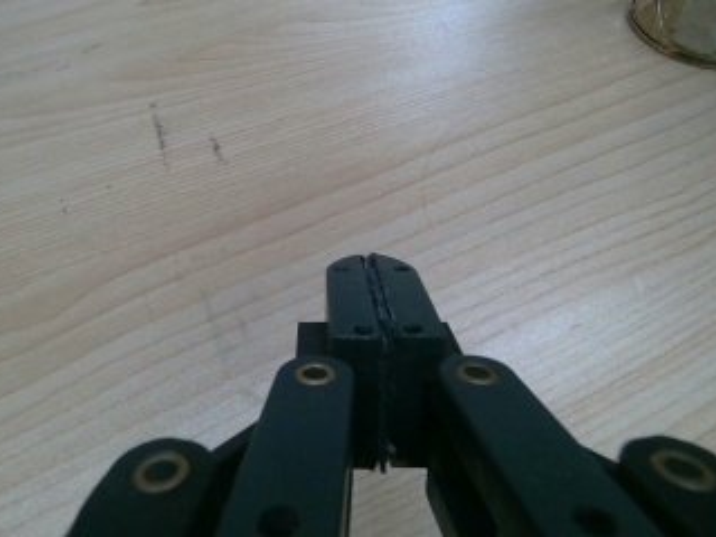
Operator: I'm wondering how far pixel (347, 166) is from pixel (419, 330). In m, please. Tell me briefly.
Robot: The distance is about 0.117 m.
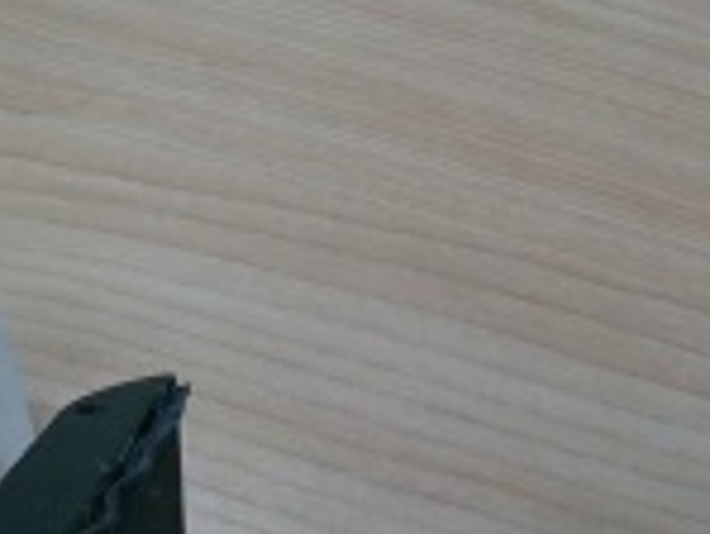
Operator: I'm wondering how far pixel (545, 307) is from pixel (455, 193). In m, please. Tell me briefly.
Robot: The distance is about 0.033 m.
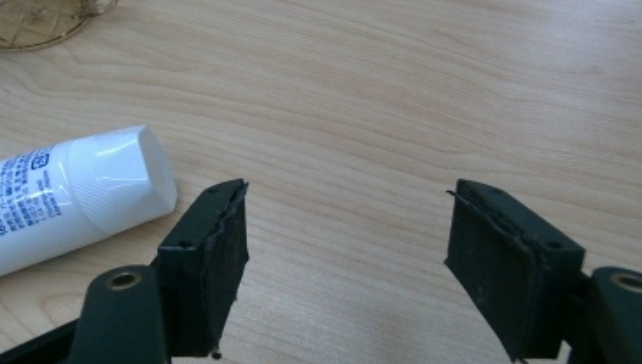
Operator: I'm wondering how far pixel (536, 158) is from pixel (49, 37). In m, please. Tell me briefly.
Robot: The distance is about 0.281 m.
